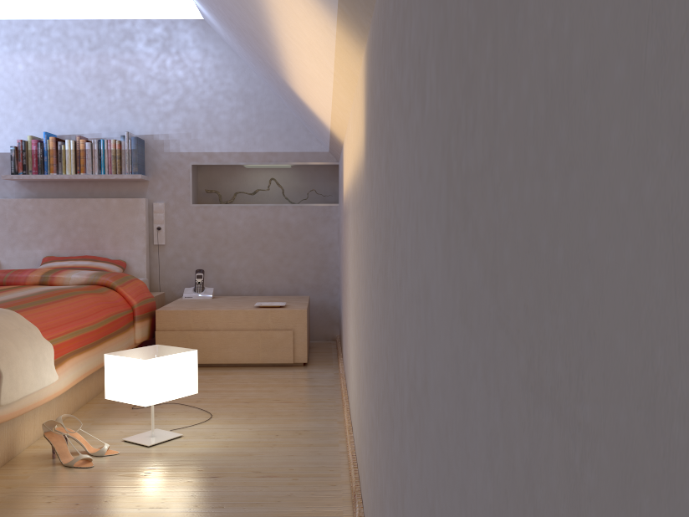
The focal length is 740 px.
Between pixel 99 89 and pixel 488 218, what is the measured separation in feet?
16.5

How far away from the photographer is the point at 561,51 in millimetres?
320

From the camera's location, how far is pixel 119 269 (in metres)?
4.84

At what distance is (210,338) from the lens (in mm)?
4184

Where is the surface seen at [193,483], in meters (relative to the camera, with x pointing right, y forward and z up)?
(-0.47, 2.30, -0.70)

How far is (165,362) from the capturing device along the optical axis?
2.68 metres

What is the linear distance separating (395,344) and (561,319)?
2.46ft

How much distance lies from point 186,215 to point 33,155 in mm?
1055

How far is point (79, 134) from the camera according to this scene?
505 centimetres

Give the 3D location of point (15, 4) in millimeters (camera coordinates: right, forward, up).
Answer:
(-2228, 5001, 1718)

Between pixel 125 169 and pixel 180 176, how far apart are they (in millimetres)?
376

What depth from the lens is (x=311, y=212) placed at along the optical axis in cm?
512

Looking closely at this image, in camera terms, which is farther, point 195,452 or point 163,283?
point 163,283

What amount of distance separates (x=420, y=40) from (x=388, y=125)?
0.39m

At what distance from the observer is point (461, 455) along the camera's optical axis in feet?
1.82

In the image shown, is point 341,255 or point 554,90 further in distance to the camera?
point 341,255

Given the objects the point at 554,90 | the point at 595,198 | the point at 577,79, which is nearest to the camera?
the point at 595,198

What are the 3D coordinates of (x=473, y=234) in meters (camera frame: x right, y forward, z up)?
(0.09, 0.51, 0.02)

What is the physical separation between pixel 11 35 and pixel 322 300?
2779mm

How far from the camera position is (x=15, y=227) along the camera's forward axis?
195 inches

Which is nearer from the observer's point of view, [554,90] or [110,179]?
[554,90]

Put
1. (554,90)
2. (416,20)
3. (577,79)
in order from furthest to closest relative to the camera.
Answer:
(416,20), (554,90), (577,79)

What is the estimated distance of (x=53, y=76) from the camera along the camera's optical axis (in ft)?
16.5
